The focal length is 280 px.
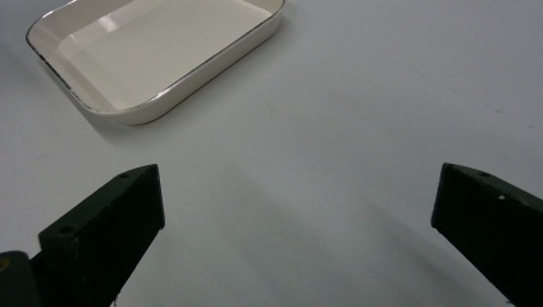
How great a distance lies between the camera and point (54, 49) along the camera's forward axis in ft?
0.69

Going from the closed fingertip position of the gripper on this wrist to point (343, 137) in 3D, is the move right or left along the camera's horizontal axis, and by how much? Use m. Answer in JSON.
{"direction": "right", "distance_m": 0.028}

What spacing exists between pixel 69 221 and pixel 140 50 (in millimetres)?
174

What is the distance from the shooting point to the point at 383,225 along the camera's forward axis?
116mm

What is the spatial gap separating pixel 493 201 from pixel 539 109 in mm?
113

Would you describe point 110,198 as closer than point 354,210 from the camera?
Yes

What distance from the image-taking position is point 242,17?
20.9 cm

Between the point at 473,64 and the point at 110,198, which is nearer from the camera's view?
the point at 110,198

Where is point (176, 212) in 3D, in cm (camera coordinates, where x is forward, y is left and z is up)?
(12.9, 4.4, -2.8)

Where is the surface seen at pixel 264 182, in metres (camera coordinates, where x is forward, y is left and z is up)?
(0.133, 0.003, -0.014)

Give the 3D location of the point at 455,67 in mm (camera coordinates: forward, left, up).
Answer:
(162, -108, 50)

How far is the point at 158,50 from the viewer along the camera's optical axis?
19.6 cm

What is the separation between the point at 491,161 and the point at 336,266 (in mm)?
87

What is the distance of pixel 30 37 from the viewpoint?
0.20m

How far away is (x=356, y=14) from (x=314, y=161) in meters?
0.13

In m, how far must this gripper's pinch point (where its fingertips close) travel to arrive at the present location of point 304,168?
0.02

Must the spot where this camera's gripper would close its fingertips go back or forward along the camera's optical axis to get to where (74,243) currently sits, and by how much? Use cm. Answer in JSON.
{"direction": "back", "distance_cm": 5.8}

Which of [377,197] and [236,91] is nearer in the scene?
[377,197]

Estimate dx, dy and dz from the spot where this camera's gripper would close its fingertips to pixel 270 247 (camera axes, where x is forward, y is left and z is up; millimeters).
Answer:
(3, 9, -33)

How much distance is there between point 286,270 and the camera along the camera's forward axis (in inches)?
4.33

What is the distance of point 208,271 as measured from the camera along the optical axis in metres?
0.11

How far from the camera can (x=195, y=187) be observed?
0.14 meters

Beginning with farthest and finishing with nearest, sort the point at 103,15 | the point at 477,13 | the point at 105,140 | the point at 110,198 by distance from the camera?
the point at 103,15
the point at 477,13
the point at 105,140
the point at 110,198

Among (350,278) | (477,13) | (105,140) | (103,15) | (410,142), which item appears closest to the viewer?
(350,278)

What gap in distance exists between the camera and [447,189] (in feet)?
0.27

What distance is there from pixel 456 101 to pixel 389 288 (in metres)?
0.10

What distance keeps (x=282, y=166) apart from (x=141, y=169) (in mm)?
69
